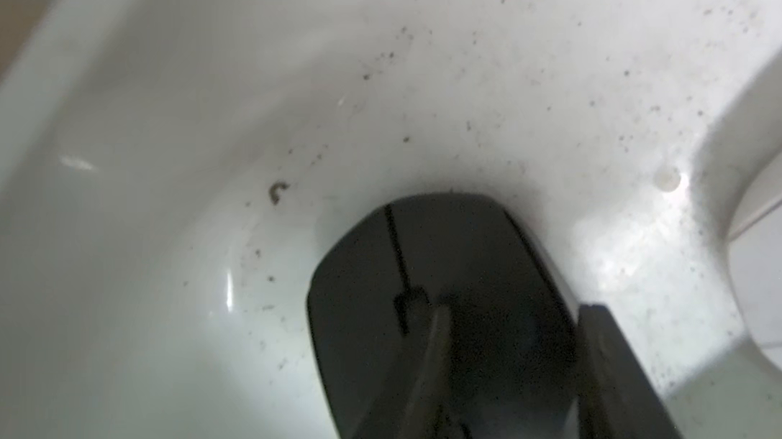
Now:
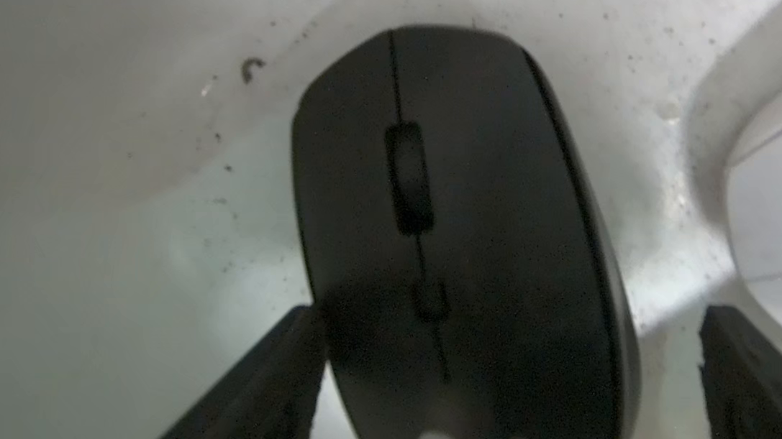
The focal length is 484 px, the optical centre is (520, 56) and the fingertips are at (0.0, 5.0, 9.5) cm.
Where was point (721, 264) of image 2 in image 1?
[740, 323]
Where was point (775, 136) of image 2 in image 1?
[767, 212]
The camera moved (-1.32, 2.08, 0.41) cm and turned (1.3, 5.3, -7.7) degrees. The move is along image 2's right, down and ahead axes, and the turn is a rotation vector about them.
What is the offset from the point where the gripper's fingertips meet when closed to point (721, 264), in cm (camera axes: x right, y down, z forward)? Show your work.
Same point in image 1: (740, 323)
Lens distortion: small
With the camera's turn undone = (740, 323) rotated by (-1.3, -5.3, 7.7) degrees = (654, 352)
Parallax in y = 352 - 264 = 88 px
Pixels from centre = 352 - 56 = 296 px
Depth = (focal length · move down - pixels from centre · move ahead) / parallax = (484 · 2.08 - 296 · 0.41) / 88 = (1006.72 - 121.36) / 88 = 885.36 / 88 = 10.1 cm
Right of the camera ≈ 4.2 cm
Down from the camera ≈ 4.1 cm
Offset = (right, down, depth) - fingertips = (4.2, 4.1, 10.1) - (0.0, 5.0, 9.5) = (4.2, -0.9, 0.6) cm
Is that point where the fingertips would close? maybe
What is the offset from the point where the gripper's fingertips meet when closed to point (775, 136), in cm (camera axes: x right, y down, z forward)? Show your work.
Same point in image 1: (767, 212)
Lens distortion: small
With the camera's turn undone = (767, 212) rotated by (-1.3, -5.3, 7.7) degrees = (692, 246)
Parallax in y = 246 - 136 = 110 px
Pixels from centre = 246 - 56 = 190 px
Depth = (focal length · move down - pixels from centre · move ahead) / parallax = (484 · 2.08 - 190 · 0.41) / 110 = (1006.72 - 77.9) / 110 = 928.82 / 110 = 8.4 cm
Right of the camera = (x - centre x) · depth / focal length = (775 - 520) · 8.4 / 484 = 4.4 cm
Down from the camera = (y - centre y) · depth / focal length = (136 - 56) · 8.4 / 484 = 1.4 cm
Offset = (right, down, depth) - fingertips = (4.4, 1.4, 8.4) - (0.0, 5.0, 9.5) = (4.4, -3.6, -1.1) cm
Is that point where the fingertips would close? no
